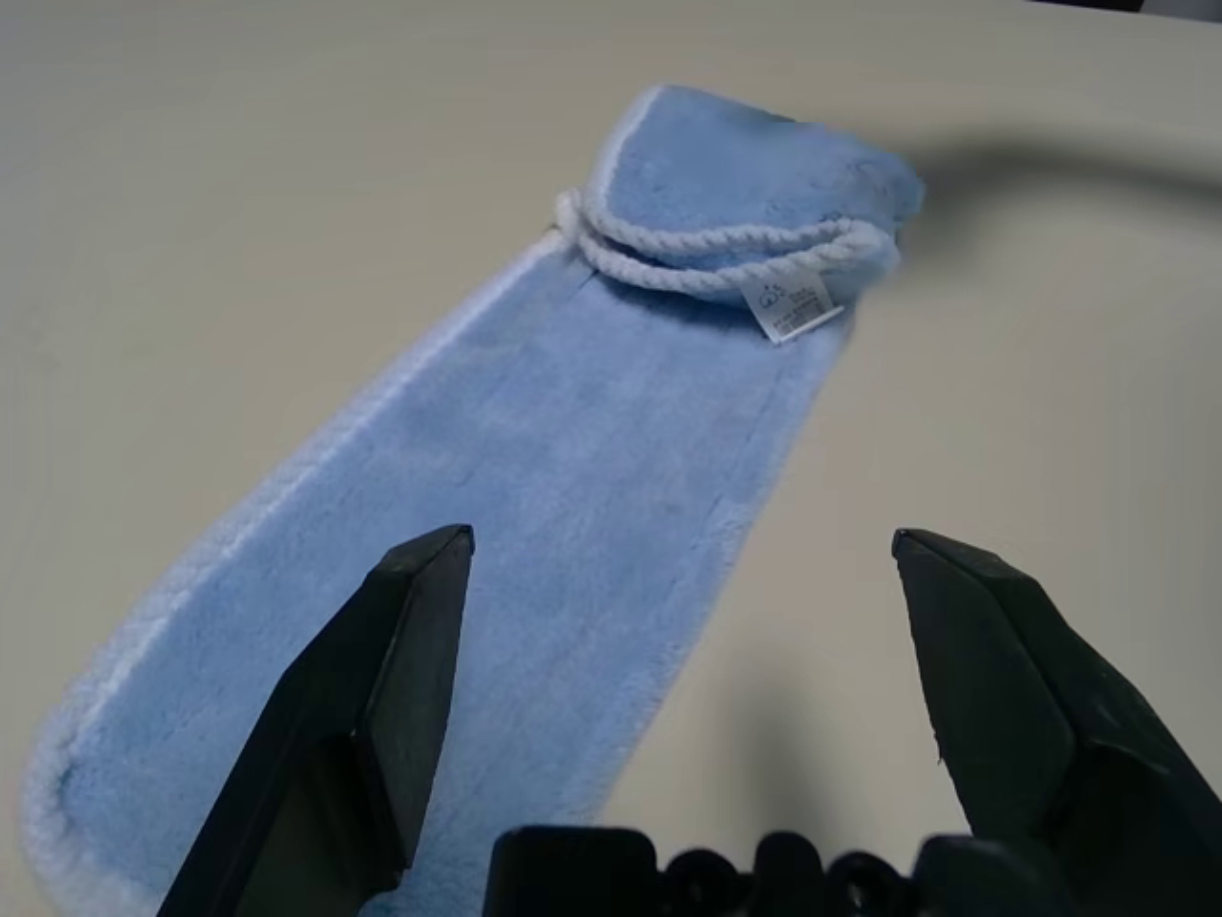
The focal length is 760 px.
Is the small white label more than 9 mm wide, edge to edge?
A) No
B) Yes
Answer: B
